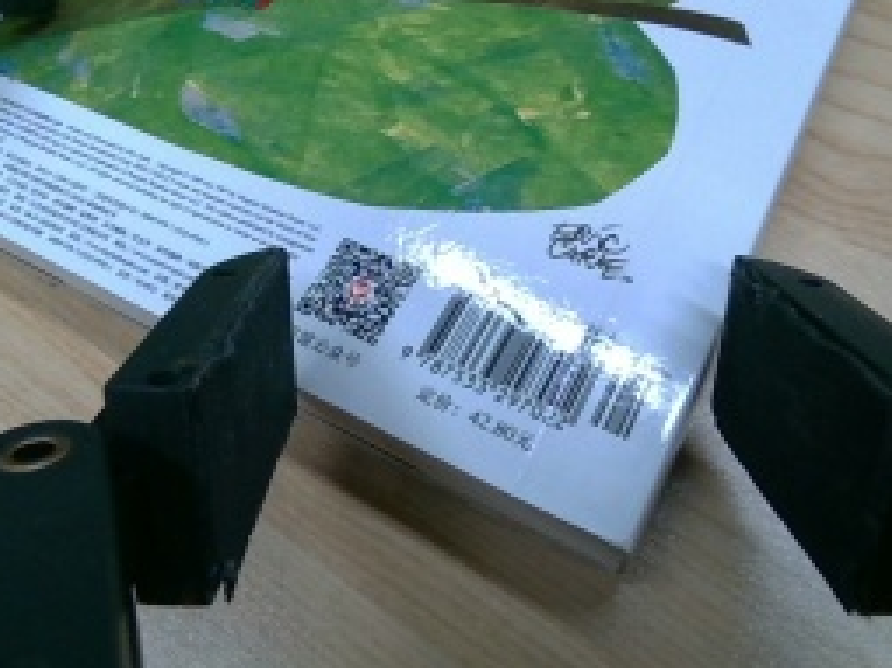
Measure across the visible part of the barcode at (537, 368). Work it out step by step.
Actual size ≈ 2.7 cm
Endpoints: (427, 335), (642, 400)
Size in pixels = √((642 - 427)² + (400 - 335)²) = 225 px
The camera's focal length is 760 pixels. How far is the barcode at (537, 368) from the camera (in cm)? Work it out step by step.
Depth = focal length · actual size / size in pixels = 760 · 2.7 / 225 = 9.1 cm
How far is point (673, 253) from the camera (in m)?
0.098
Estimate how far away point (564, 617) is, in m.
0.102
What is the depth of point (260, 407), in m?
0.079
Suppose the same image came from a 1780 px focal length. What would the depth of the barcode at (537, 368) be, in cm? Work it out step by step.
Depth = focal length · actual size / size in pixels = 1780 · 2.7 / 225 = 21.4 cm
